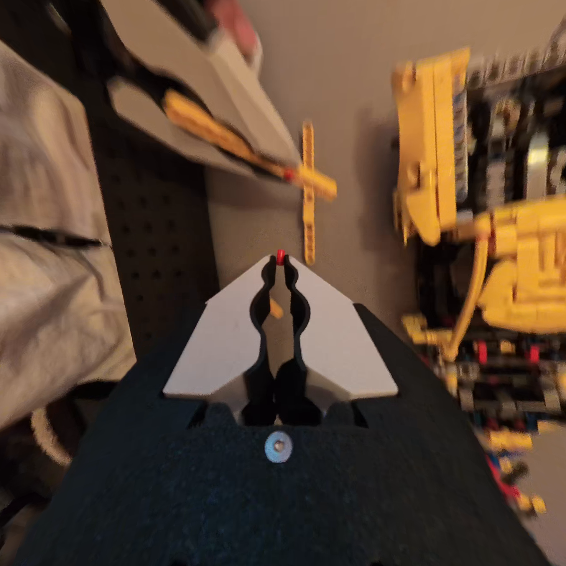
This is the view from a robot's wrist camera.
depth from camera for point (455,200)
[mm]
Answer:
133
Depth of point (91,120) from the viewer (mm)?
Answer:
199
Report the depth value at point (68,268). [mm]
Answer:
209
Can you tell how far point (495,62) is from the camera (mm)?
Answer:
118
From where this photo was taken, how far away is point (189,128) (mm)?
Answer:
116
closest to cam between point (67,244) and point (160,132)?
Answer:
point (160,132)
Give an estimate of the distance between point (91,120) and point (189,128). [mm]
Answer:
153
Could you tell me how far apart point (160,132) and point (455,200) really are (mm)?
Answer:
169
